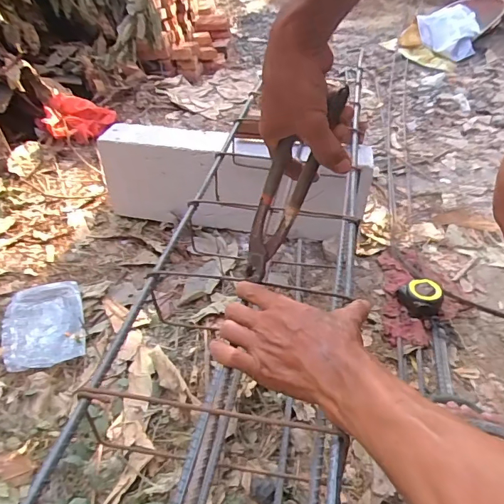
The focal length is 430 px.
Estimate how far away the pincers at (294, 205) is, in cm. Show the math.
Opposite edges: (332, 91), (248, 280)
Real size ≈ 21.9 cm
Size in pixels = sqrt((332 - 248)^2 + (280 - 91)^2) = 207 px
Distance = focal length * real size / size in pixels = 430 * 21.9 / 207 = 45.5 cm
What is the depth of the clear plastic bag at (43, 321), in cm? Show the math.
Opposite edges: (43, 285), (43, 368)
Real size ≈ 15.3 cm
Size in pixels = 368 - 285 = 83 px
Distance = focal length * real size / size in pixels = 430 * 15.3 / 83 = 79.3 cm
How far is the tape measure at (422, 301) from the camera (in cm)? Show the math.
Opposite edges: (396, 296), (443, 296)
Real size ≈ 9.0 cm
Size in pixels = 443 - 396 = 47 px
Distance = focal length * real size / size in pixels = 430 * 9.0 / 47 = 82.3 cm
